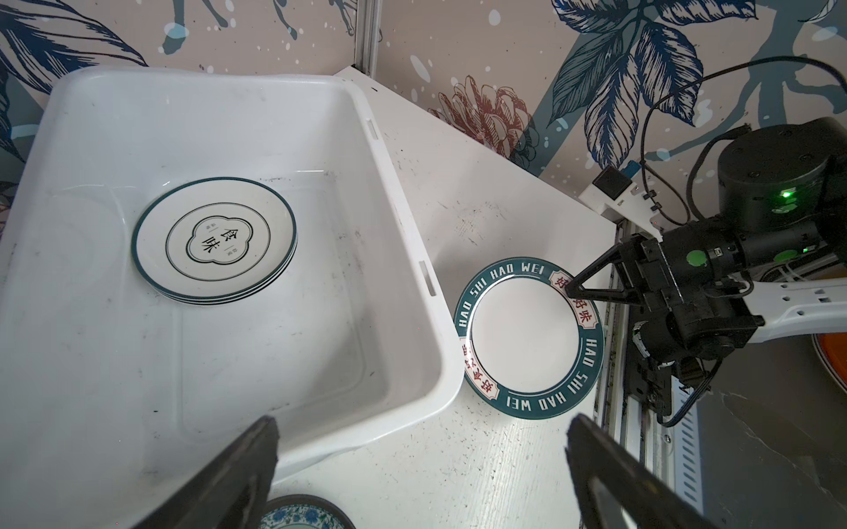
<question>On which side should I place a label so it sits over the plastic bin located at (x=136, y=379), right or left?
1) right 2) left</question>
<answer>2) left</answer>
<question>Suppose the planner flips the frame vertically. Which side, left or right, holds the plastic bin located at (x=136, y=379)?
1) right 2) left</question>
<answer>2) left</answer>
